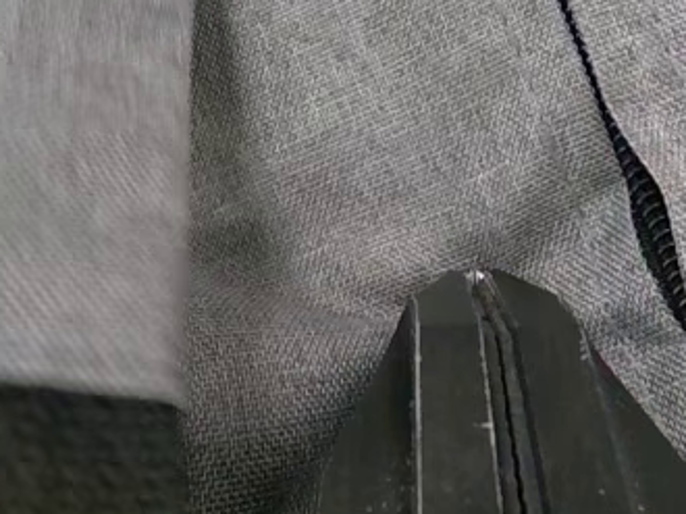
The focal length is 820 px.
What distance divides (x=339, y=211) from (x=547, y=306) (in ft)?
0.099

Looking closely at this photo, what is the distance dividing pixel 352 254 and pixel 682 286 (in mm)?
40

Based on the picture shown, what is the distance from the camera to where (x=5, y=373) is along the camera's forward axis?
0.212 feet

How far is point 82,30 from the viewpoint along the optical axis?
0.089 metres

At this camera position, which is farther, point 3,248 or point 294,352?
point 294,352

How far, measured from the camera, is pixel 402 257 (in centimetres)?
9.9

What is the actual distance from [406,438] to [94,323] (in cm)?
2.7

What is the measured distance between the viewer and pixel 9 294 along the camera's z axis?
0.067 metres

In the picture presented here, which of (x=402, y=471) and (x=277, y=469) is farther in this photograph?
(x=277, y=469)

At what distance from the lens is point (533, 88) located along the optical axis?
0.313 ft

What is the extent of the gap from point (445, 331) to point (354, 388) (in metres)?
0.022

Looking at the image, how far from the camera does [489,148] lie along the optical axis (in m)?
0.097

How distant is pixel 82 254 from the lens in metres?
0.072

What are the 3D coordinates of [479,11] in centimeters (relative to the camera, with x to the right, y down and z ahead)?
(1.7, -3.0, 9.7)

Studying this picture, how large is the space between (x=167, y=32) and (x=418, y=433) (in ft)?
0.188

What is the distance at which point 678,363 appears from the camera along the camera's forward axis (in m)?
0.088

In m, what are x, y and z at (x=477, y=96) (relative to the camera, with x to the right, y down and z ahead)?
(0.016, -0.019, 0.097)

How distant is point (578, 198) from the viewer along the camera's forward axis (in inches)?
3.74

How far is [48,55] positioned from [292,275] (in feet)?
0.121

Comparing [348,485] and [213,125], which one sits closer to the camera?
[348,485]

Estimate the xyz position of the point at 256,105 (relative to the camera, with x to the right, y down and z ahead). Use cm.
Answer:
(-1.1, -1.9, 10.2)
